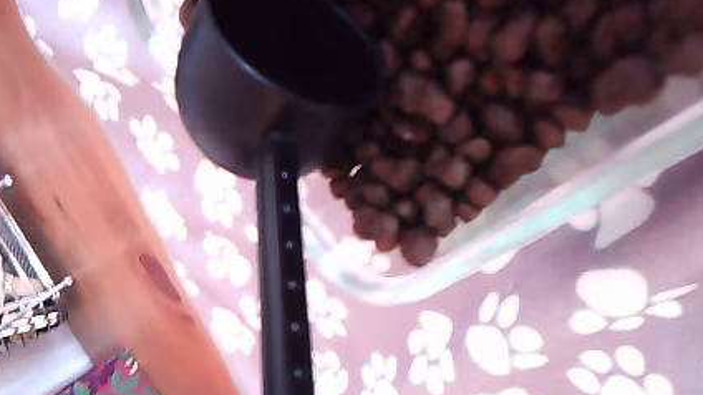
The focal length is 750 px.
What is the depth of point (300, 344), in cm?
13.1
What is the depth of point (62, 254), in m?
0.558
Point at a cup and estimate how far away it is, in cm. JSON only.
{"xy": [274, 57], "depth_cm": 17.5}
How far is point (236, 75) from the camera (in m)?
0.155
